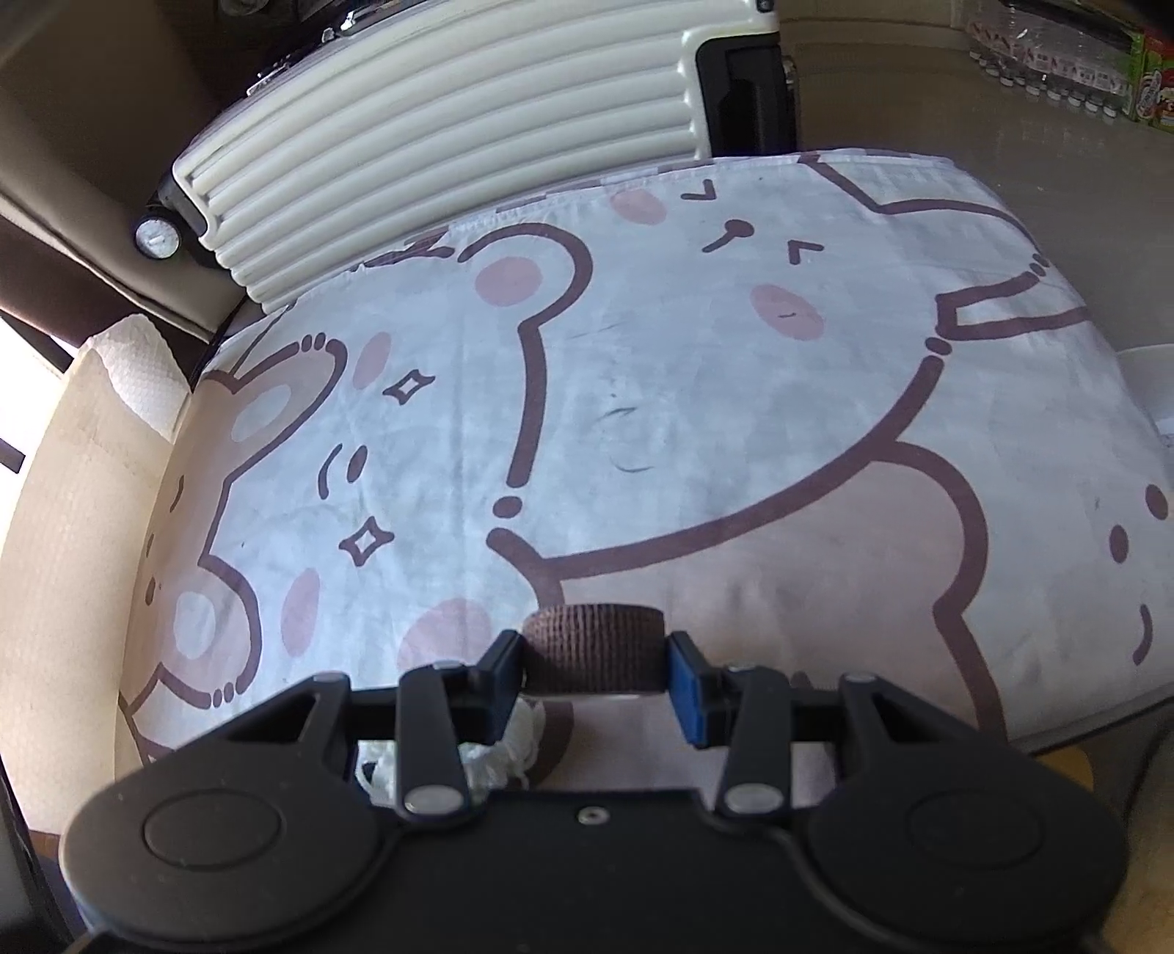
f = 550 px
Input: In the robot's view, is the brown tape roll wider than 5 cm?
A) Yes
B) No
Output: B)
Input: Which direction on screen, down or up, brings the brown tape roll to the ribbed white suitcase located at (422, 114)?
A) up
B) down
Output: A)
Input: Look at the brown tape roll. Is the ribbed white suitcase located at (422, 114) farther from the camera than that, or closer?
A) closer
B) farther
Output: B)
